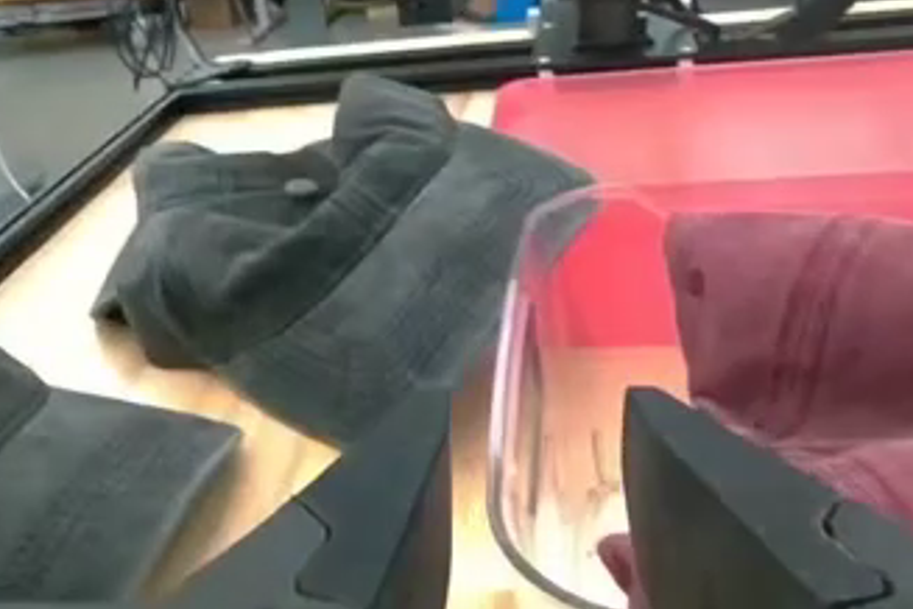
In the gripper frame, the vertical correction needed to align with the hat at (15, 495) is 113 mm down.
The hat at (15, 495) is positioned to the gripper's left.
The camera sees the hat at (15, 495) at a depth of 296 mm.
